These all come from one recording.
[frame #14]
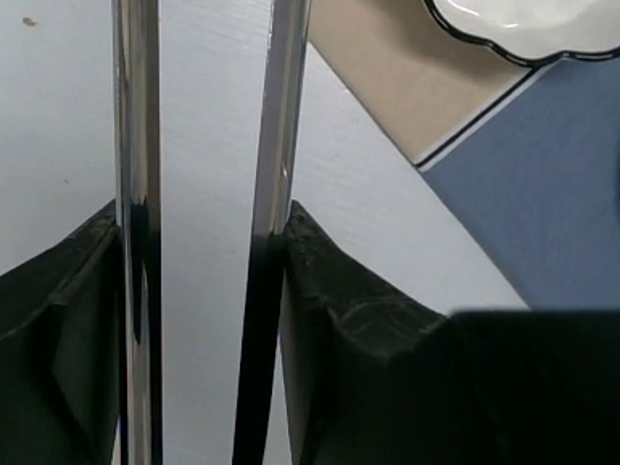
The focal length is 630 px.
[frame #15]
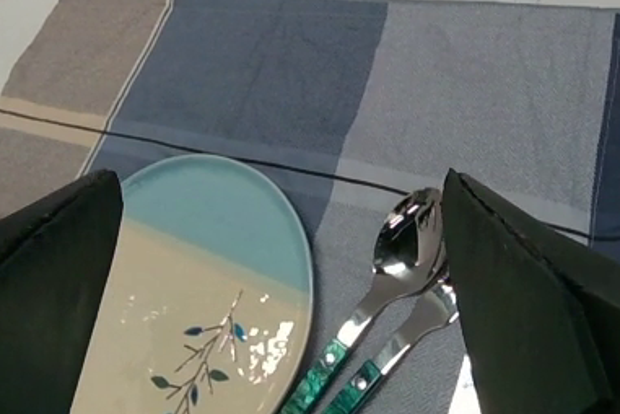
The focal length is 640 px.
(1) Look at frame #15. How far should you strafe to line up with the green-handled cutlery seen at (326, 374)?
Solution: 0.017 metres to the right
